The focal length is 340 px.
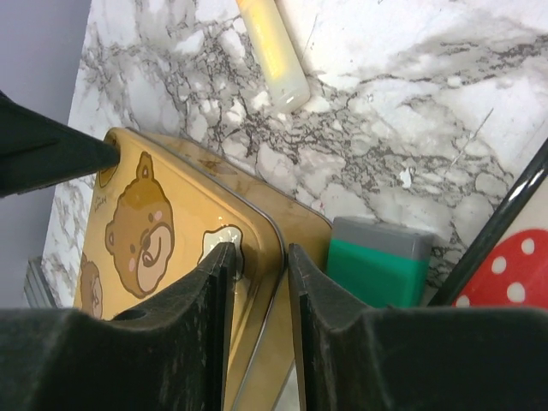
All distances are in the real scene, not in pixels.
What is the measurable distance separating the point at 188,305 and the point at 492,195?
5.02 inches

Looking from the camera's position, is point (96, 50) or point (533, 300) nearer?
point (533, 300)

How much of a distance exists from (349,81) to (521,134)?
0.280 ft

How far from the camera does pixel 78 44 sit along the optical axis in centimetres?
46.9

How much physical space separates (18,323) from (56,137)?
0.687 feet

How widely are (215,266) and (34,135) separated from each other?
0.163 meters

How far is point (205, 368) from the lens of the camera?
3.57 inches

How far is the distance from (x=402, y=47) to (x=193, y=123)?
0.556 ft

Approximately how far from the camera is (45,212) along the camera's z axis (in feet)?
1.830

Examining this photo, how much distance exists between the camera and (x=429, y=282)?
153mm

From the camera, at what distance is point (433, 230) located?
0.501 feet

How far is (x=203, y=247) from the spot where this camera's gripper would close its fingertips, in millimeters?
36

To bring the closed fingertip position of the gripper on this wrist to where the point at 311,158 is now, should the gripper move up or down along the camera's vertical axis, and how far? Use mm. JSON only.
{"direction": "up", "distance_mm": 48}

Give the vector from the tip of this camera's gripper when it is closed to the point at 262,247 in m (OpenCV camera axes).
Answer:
(0.000, -0.003, -0.005)

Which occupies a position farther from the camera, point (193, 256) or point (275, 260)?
point (193, 256)

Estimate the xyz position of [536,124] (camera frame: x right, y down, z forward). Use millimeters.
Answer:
(100, -32, 128)

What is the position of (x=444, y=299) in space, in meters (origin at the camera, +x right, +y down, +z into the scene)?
(0.067, 0.037, 0.134)

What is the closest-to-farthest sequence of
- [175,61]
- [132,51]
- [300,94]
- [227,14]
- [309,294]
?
[309,294] → [300,94] → [227,14] → [175,61] → [132,51]

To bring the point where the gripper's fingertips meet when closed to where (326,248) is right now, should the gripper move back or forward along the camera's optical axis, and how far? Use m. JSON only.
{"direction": "forward", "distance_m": 0.025}

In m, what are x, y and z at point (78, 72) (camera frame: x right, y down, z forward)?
(-0.264, -0.181, 0.442)

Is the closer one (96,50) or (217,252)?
(217,252)

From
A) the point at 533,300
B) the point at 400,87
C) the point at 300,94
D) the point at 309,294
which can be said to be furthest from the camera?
the point at 300,94

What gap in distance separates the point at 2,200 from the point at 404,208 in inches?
23.36

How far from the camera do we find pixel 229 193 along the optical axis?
17.5 centimetres

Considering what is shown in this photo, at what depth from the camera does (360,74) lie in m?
0.177

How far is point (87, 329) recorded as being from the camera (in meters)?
0.040

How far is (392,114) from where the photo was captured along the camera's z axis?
16.5 centimetres
